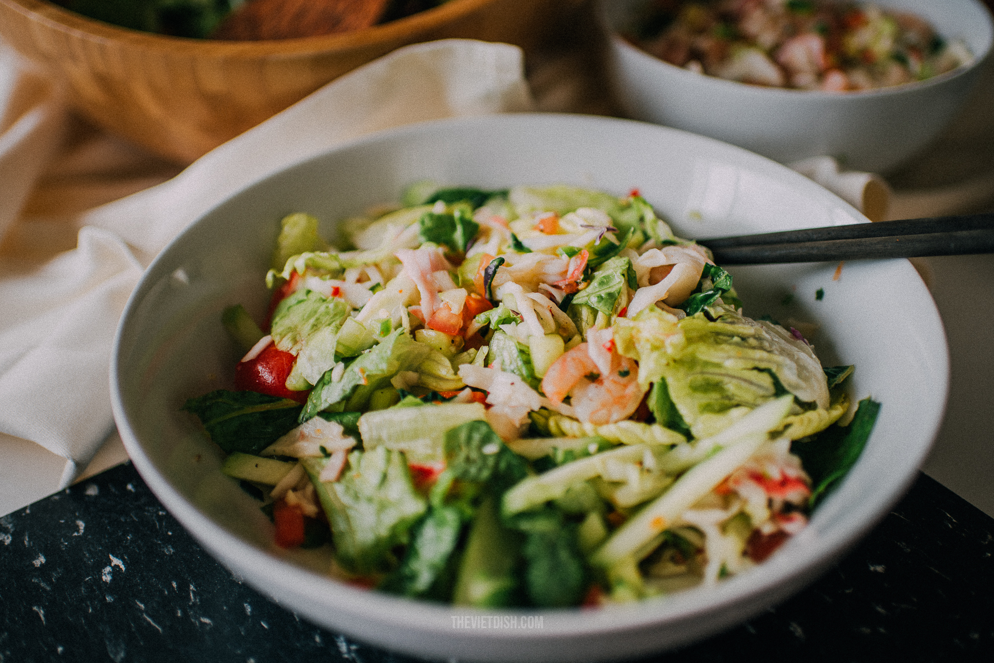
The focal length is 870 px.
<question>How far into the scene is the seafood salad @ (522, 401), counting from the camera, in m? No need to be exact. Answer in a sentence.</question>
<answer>The camera is separated from the seafood salad @ (522, 401) by 0.26 m.</answer>
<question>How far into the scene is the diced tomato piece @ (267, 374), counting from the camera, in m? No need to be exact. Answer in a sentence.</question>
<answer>The camera is separated from the diced tomato piece @ (267, 374) by 0.29 m.</answer>
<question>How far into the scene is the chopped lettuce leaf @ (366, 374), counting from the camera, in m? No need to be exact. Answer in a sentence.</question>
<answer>The camera is separated from the chopped lettuce leaf @ (366, 374) by 0.27 m.</answer>
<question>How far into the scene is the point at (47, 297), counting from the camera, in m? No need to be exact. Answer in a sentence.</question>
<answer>The camera is separated from the point at (47, 297) by 0.36 m.</answer>
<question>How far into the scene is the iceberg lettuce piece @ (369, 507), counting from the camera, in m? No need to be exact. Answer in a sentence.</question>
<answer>The camera is separated from the iceberg lettuce piece @ (369, 507) by 0.25 m.</answer>
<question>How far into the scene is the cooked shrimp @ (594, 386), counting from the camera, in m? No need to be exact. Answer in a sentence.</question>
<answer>The camera is separated from the cooked shrimp @ (594, 386) by 0.26 m.</answer>
